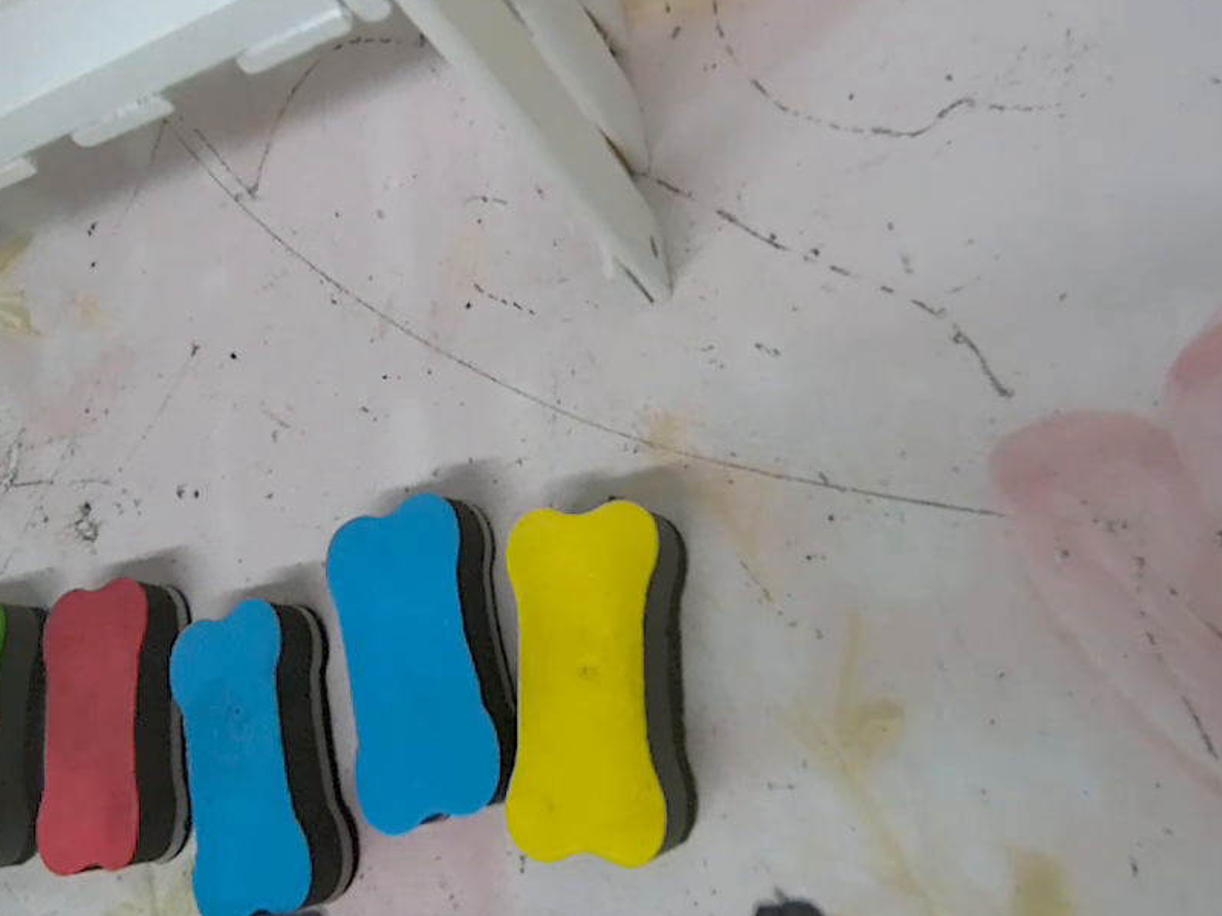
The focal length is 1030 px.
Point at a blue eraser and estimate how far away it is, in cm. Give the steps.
Location: (412, 577)
Endpoints: (348, 672), (499, 652)
Size in the image = √((499 − 348)² + (672 − 652)²) = 152 px
Physical size ≈ 3.9 cm
Depth = focal length × physical size / size in the image = 1030 × 3.9 / 152 = 26.4 cm
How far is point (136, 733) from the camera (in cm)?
27.9
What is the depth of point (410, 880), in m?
0.254
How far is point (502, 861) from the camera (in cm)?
24.5
